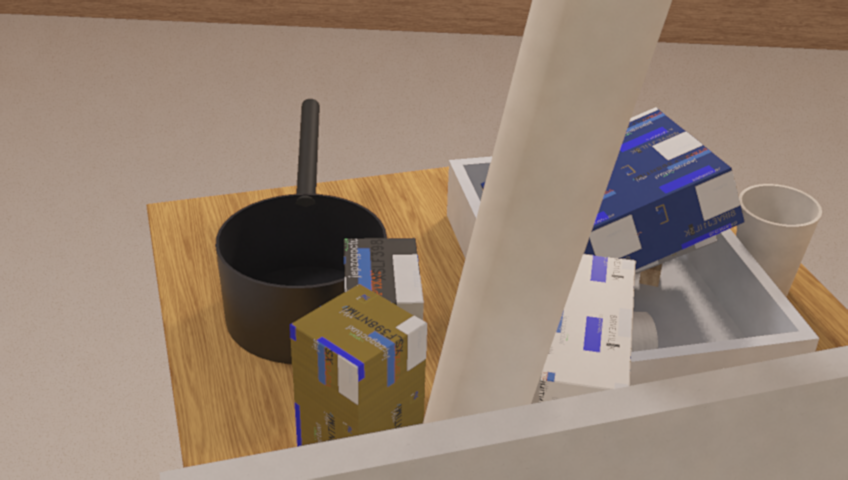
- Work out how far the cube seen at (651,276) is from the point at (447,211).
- 25.8cm
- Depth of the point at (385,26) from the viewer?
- 385.8cm
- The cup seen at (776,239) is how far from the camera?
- 110.1cm
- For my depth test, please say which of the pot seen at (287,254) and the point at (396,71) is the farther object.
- the point at (396,71)
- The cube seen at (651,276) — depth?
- 116.9cm
